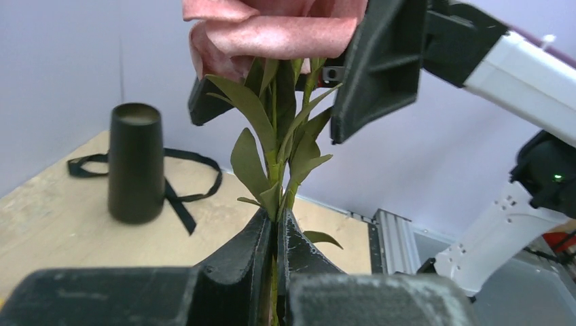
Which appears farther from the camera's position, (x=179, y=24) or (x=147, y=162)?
(x=179, y=24)

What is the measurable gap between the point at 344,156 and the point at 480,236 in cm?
36.4

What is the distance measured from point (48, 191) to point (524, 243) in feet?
2.577

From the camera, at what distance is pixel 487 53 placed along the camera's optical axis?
0.811ft

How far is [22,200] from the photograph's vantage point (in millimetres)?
513

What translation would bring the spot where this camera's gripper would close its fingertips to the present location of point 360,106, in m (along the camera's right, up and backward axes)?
(0.039, 0.051, 0.013)

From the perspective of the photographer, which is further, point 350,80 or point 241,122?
point 241,122

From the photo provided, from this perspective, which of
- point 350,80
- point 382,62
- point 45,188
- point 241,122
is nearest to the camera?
point 350,80

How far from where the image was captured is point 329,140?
717mm

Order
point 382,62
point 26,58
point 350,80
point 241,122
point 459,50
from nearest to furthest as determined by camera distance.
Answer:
point 350,80, point 382,62, point 459,50, point 26,58, point 241,122

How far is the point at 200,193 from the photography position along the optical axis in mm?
643

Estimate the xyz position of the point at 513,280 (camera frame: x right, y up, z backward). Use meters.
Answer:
(0.580, -0.306, -0.759)

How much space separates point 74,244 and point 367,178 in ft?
2.066

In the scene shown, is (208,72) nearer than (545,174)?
Yes

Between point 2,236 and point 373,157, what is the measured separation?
71.9 cm

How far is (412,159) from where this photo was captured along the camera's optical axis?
27.82 inches

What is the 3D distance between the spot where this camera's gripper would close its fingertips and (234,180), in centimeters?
59.4

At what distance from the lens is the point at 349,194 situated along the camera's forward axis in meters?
0.796

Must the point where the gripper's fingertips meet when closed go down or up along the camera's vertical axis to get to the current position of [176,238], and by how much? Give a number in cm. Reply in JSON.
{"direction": "down", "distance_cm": 11.5}

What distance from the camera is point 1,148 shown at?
1.573 ft

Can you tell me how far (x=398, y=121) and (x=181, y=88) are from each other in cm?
51.5

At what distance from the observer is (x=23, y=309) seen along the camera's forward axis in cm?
3.0

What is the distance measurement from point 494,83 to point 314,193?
57.9 cm

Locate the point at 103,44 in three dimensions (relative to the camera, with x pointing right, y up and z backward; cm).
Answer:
(-40.4, 25.7, -62.3)

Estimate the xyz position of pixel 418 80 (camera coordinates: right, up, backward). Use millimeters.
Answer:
(72, 47, -165)

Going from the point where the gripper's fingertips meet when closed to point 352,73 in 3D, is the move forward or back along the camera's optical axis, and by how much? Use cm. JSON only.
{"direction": "back", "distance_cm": 2.4}

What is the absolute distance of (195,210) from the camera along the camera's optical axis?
619 mm
